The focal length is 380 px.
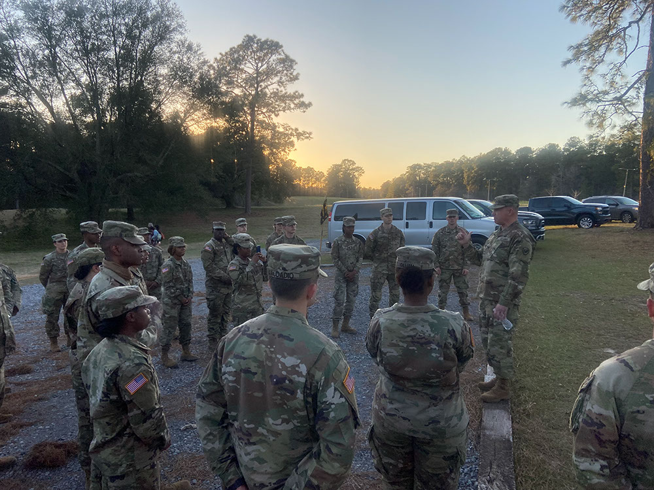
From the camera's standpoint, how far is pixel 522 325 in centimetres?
675

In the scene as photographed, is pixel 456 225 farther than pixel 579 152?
No

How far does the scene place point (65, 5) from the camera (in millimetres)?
22547

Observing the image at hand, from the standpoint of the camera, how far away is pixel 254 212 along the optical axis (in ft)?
120

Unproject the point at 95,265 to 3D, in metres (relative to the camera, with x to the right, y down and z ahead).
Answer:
(-2.36, 0.21, 3.86)

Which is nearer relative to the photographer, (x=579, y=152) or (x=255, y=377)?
(x=255, y=377)

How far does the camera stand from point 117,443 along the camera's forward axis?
2.30m

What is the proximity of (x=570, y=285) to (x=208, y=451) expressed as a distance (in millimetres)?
10475

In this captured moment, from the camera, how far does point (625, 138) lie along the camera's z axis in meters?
20.1

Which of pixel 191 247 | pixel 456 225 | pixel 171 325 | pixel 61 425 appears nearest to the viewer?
pixel 61 425

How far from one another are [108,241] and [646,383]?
347 centimetres

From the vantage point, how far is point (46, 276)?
6.43 metres

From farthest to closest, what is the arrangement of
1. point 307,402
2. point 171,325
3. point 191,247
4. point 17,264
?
1. point 191,247
2. point 17,264
3. point 171,325
4. point 307,402

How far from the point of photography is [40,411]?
442cm

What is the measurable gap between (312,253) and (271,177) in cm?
3616

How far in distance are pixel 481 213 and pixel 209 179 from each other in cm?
2355

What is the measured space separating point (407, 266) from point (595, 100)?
20178 millimetres

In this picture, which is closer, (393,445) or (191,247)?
(393,445)

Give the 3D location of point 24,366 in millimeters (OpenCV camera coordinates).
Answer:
(-4504, 1806, 5617)

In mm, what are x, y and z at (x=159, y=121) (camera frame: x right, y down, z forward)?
(-11855, -8746, 26766)

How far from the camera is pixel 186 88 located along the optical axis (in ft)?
89.9

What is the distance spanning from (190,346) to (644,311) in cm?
839

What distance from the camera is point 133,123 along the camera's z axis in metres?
25.5
